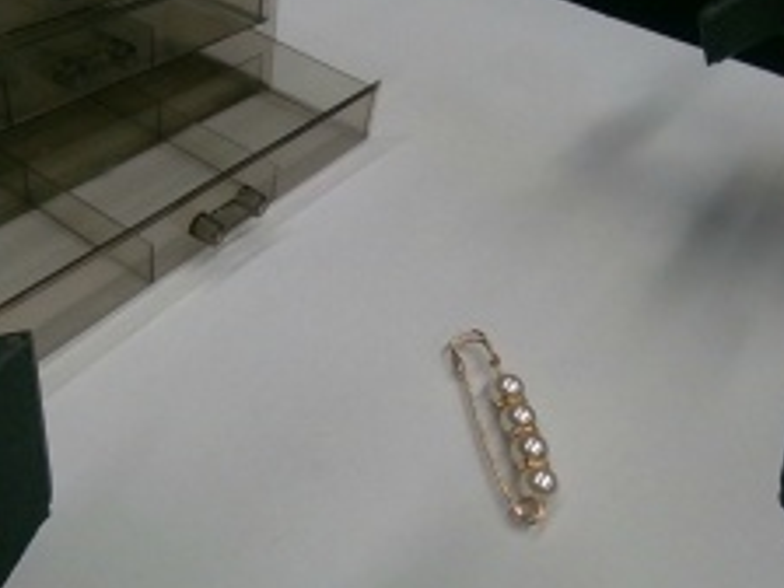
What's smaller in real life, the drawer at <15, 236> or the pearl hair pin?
the pearl hair pin
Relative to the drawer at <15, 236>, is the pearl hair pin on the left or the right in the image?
right
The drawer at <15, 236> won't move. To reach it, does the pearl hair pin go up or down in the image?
up
